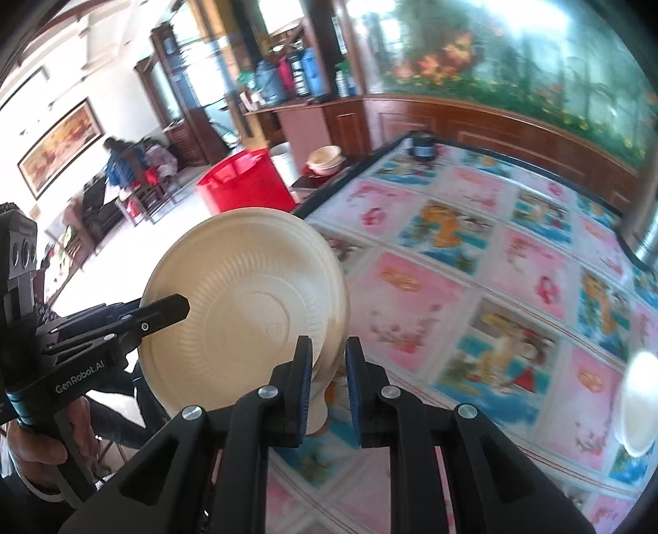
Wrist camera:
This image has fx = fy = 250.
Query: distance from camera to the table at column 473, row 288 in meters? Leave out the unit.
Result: 0.271
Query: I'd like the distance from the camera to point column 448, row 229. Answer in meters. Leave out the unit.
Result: 0.340
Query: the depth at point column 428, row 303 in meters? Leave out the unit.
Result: 0.276
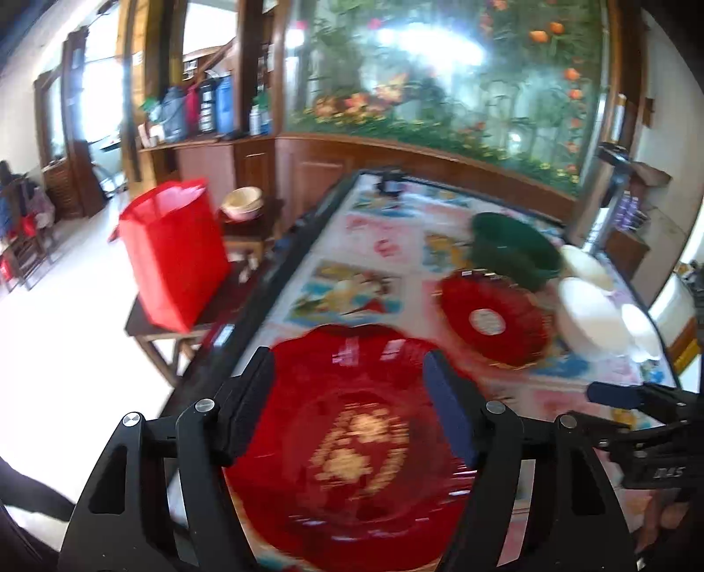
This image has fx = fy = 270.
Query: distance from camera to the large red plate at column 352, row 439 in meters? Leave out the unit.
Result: 0.194
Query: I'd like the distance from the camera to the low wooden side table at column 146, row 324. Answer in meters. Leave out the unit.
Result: 0.574
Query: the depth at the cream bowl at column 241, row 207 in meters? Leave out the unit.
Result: 0.927
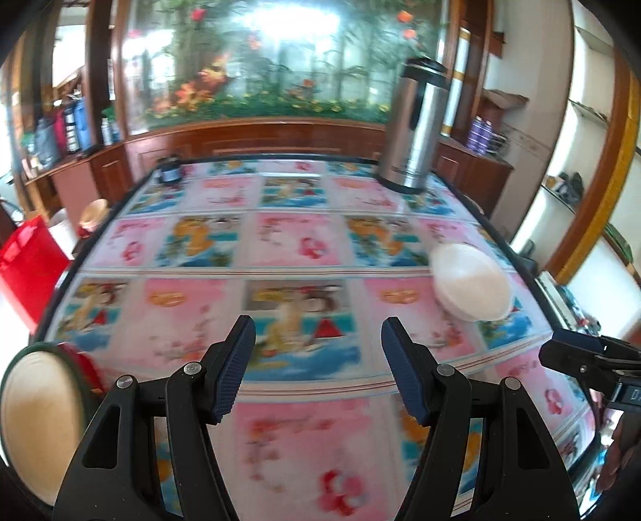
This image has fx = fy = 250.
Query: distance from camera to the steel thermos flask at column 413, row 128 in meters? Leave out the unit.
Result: 0.399
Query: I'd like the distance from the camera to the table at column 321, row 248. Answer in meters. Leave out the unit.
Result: 0.348
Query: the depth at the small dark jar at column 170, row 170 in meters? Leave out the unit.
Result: 0.446
